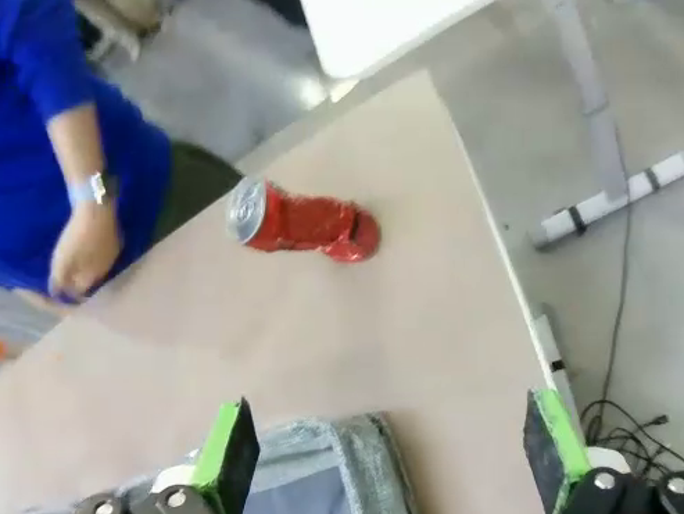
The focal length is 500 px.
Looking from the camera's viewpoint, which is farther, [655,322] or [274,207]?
[655,322]

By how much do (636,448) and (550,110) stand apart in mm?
913

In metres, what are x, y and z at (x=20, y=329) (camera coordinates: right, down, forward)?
(-1.412, 0.302, 1.869)

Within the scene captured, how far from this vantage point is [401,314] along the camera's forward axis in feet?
1.300

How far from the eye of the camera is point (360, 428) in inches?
13.27

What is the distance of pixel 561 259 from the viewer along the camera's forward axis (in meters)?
1.152

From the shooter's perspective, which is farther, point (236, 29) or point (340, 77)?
point (236, 29)

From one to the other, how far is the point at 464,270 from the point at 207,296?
0.964 feet

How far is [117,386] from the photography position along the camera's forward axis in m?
0.603

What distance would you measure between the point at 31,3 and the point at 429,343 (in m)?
0.597

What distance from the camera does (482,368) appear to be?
34.5 centimetres

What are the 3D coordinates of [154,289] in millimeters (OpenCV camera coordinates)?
(-238, 40, 606)

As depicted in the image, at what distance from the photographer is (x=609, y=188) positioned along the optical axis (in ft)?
3.448

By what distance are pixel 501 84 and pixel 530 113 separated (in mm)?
150

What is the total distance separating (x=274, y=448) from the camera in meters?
0.339

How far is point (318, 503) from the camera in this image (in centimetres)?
38.1

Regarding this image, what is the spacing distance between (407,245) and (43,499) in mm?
739

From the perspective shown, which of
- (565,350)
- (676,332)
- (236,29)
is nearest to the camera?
(676,332)

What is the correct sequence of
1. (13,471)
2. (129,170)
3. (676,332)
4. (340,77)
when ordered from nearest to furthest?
(340,77)
(129,170)
(13,471)
(676,332)

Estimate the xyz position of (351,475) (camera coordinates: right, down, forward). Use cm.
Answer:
(0.5, 13.3, 28.7)

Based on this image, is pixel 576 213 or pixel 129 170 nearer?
pixel 129 170

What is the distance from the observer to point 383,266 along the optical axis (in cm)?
42.0

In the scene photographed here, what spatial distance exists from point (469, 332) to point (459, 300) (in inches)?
1.04
